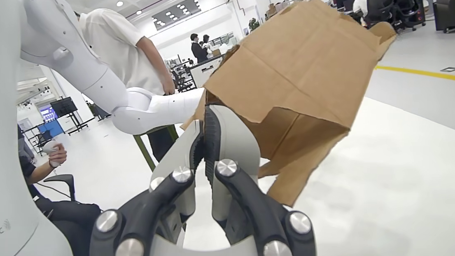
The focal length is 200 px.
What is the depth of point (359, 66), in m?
0.142
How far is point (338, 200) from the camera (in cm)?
34.2
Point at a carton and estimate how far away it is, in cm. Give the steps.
Position in the image: (296, 79)
Edges: (242, 41), (351, 126)
Span in pixels = √((351 - 242)² + (126 - 41)²) = 138 px
Physical span ≈ 9.0 cm
Distance = focal length × physical span / span in pixels = 200 × 9.0 / 138 = 13.0 cm
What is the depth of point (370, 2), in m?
3.127
